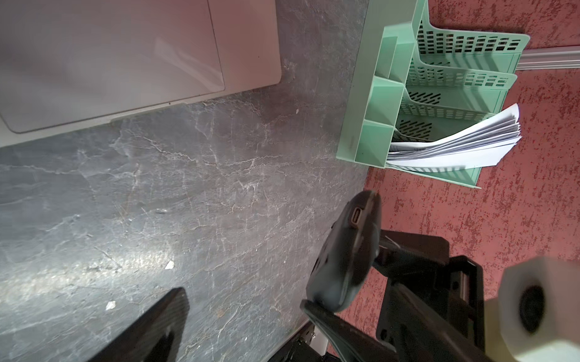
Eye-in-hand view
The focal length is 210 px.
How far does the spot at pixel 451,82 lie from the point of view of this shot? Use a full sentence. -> The camera is separated from the spot at pixel 451,82 by 56.0 centimetres.
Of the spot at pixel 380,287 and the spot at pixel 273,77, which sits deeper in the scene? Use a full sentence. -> Depth comparison of the spot at pixel 380,287 and the spot at pixel 273,77: the farther is the spot at pixel 380,287.
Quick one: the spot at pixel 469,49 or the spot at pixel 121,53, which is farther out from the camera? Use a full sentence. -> Of the spot at pixel 121,53 and the spot at pixel 469,49, the camera is farther from the spot at pixel 469,49.
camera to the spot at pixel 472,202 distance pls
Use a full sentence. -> The spot at pixel 472,202 lies at roughly 57.1 centimetres from the camera.
